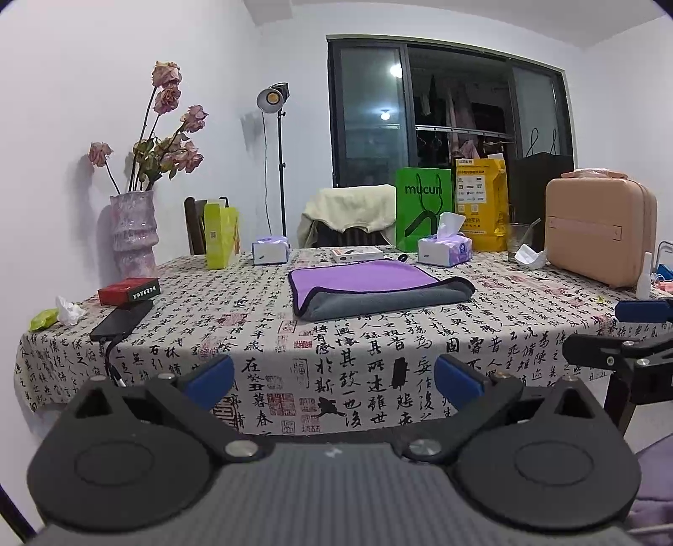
Q1. Where along the depth axis is the point at (72, 224), counting from the camera, in meters?
A1. 0.55 m

Q2. So how far away from us is the black phone at (120, 321) in this picture, in meters?
A2. 0.43 m

Q3. Is the red box at (128, 290) nearer to the point the photo was taken from than the calligraphy-print cloth at (337, 357)? Return a boolean.
A3. false

Q4. The pink case at (600, 235) is how far from the camera, in meters?
A4. 0.50 m

Q5. I'd like the distance from the camera to the point at (299, 234). (in meters)
A5. 1.88 m

Q6. The lamp stand at (281, 164) is less than 1 m from camera, true? Return a boolean.
A6. false

Q7. how far away is the point at (379, 142) from the camera in this shot
(in meters)
A7. 2.41 m

